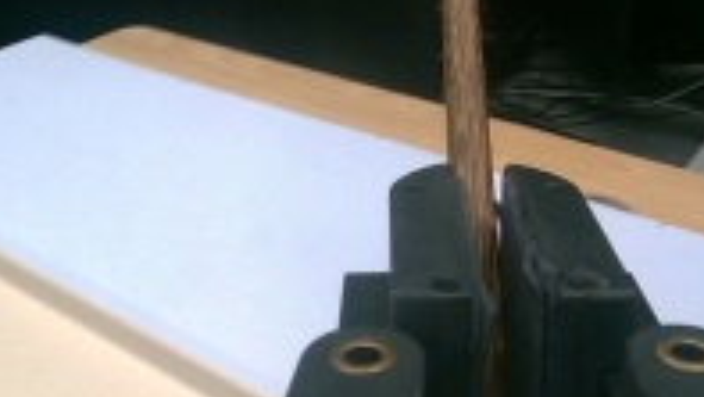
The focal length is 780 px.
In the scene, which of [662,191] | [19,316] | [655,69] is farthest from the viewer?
[655,69]

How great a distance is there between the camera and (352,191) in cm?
48.7

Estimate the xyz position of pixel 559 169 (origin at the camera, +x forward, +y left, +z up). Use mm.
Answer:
(524, -143, 20)

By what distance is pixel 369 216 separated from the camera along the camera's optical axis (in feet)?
1.52

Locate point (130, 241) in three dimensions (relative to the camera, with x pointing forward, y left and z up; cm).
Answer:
(46.0, 12.7, -2.5)

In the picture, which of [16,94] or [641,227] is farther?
[16,94]

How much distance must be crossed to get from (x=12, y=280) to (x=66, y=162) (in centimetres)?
13.6

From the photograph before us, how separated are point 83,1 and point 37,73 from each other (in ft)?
2.44

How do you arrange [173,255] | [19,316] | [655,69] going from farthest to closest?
[655,69], [173,255], [19,316]

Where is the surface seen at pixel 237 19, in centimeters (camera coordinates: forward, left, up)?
(168.8, 24.2, 38.6)

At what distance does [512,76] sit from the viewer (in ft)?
6.79

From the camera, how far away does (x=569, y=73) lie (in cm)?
202.6

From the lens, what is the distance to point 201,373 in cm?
35.0

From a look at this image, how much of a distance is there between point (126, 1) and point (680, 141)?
123.2 cm

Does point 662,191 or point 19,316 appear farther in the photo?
point 662,191

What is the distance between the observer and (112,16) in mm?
1419

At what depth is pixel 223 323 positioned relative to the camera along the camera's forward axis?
393 millimetres

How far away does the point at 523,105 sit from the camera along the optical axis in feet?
6.36

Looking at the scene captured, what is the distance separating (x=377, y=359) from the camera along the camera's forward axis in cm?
7.2

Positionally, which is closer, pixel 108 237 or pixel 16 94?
pixel 108 237

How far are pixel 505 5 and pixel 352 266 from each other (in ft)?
5.79

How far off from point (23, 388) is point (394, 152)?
26.8 cm

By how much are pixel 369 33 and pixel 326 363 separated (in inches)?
68.52
